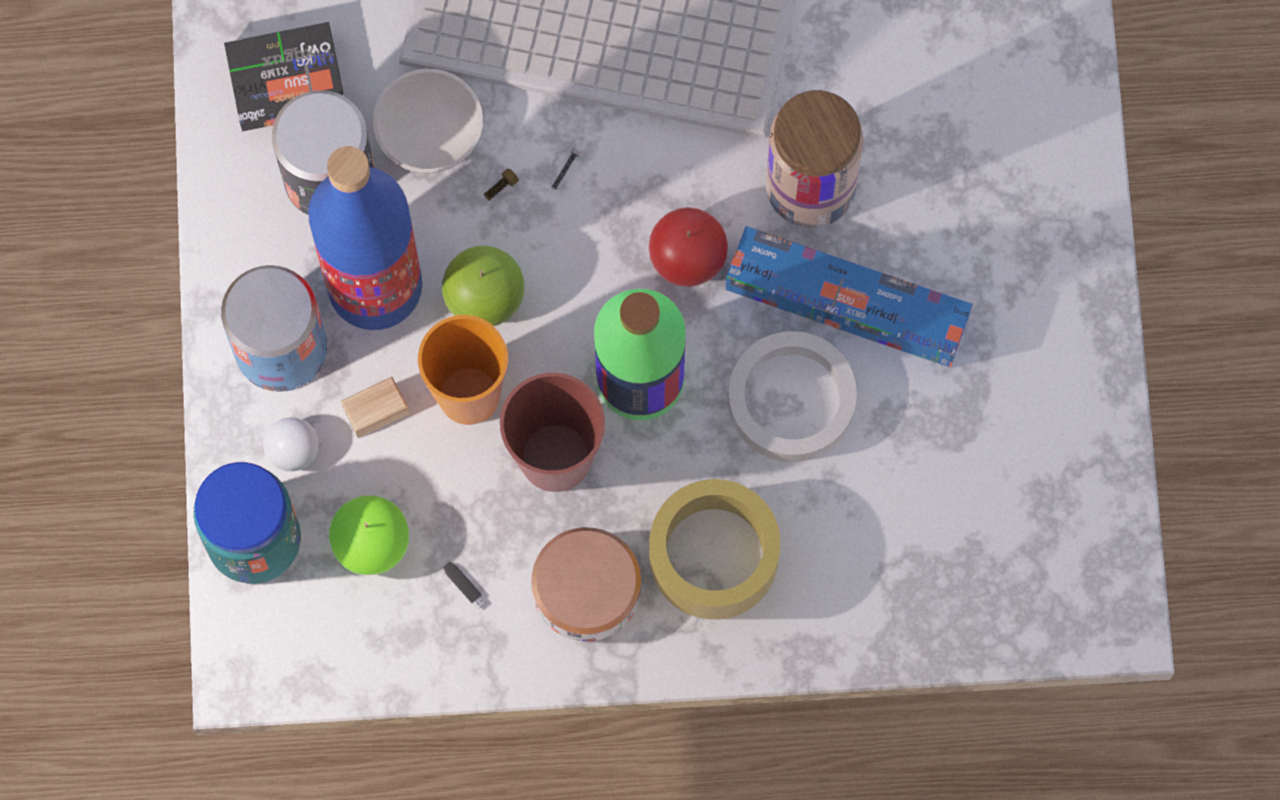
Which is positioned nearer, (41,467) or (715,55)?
(715,55)

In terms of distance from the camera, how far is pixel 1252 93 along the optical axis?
4041 mm

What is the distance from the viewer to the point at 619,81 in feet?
10.776

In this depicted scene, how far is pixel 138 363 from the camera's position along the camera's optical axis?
156.41 inches

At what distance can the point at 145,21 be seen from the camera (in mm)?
4064

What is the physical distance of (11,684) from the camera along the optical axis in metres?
3.891

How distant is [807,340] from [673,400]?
0.116 m

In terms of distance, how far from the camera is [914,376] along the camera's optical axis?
10.612ft

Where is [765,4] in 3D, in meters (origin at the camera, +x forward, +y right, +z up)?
(3.298, 0.101, 0.319)

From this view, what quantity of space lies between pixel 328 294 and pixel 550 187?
0.200 m

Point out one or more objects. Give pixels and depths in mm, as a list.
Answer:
- ball (290, 444): 3178 mm
- bolt (565, 168): 3274 mm

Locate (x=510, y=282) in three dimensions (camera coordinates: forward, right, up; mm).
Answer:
(3200, -101, 92)

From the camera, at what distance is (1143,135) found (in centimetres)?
403.0

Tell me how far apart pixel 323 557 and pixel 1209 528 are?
1.079 meters

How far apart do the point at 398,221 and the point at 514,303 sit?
177mm

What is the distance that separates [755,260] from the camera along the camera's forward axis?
3.222m

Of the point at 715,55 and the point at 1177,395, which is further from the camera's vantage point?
the point at 1177,395

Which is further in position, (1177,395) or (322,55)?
(1177,395)
